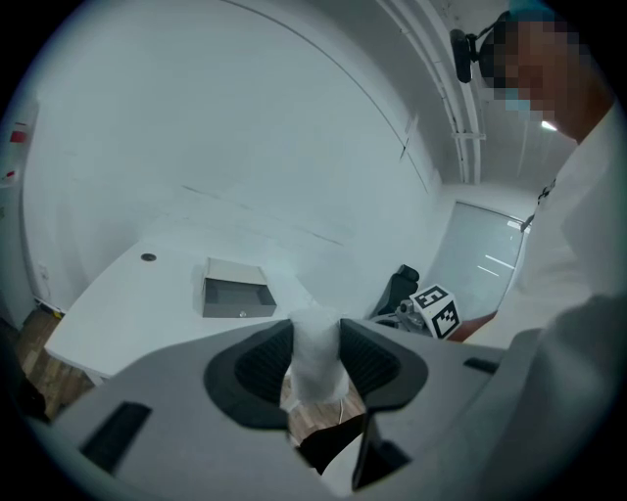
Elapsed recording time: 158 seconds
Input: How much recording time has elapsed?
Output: 158 seconds
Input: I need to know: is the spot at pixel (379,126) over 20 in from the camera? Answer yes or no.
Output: Yes
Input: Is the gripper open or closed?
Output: The gripper's jaws are partly open, closed around a white object between them.
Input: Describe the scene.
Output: A gripper with black ribbed jaws is in the foreground of a room with pale walls, facing a white table with a grey box on it. On the right, a person in white wears a blue head covering and something black on the head. Near their hand is a white block with black square marker patterns.
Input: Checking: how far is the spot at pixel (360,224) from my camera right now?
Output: 40 in
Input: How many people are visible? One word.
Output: One
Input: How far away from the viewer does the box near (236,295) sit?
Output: 18 in
